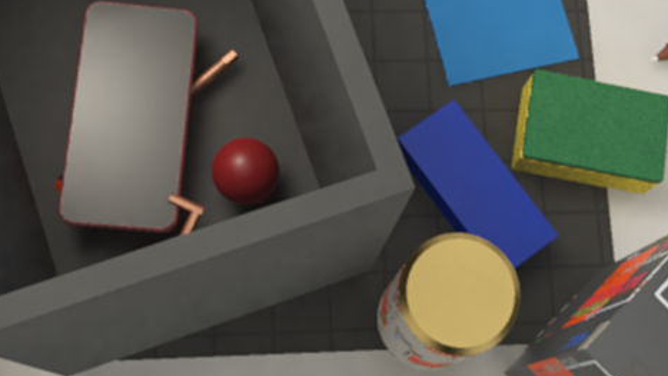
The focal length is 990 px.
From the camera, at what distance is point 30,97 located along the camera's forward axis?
65.6 centimetres

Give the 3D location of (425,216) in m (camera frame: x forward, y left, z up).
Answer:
(0.654, -0.061, -0.019)

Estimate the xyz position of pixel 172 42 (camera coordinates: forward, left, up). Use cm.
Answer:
(63.7, 10.3, 9.3)

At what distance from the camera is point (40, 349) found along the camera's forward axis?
48.7 cm

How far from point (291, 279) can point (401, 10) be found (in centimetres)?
23.0

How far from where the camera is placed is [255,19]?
26.70 inches

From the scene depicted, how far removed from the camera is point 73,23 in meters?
0.670

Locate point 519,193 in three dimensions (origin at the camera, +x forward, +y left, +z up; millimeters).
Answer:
(635, -121, -4)

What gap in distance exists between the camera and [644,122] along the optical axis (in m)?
0.641

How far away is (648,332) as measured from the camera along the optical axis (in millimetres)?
467

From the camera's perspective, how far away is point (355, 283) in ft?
2.100

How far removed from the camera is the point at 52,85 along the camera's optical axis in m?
0.659

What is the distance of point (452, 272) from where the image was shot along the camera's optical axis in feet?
1.710
